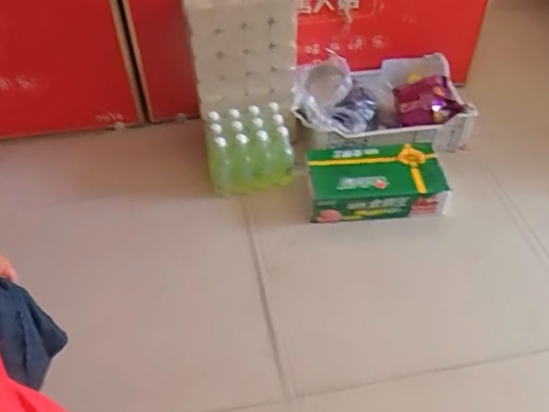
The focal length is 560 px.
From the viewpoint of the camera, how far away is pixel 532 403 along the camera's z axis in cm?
140.8

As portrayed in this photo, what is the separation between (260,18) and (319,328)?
2.927ft

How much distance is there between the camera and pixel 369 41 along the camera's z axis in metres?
1.94

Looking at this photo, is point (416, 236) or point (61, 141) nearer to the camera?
point (416, 236)

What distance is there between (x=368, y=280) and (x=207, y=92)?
759 mm

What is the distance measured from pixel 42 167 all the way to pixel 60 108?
0.729 feet

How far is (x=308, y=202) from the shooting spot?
1.71 meters

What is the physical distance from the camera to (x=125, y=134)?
2034 millimetres

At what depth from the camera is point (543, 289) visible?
5.318ft

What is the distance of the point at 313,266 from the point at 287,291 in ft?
0.42

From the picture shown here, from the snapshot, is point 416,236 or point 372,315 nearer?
point 372,315

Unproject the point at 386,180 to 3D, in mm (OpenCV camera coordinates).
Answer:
(334, -75, 1708)

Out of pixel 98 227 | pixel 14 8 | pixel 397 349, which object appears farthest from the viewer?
pixel 98 227

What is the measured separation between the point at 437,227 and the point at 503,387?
537mm

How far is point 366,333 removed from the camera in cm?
157.4

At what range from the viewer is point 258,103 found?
5.865 ft

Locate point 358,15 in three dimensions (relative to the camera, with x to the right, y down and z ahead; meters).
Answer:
(0.278, -0.631, 1.881)

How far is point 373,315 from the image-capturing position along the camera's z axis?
1.62 metres

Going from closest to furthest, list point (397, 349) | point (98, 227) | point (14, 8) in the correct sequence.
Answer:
point (397, 349) → point (14, 8) → point (98, 227)

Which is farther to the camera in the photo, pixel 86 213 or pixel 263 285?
pixel 86 213

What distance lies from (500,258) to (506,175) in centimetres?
35.4

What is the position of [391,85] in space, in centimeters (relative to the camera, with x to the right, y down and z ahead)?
(41.4, -42.7, 201.3)

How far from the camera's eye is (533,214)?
1799 millimetres
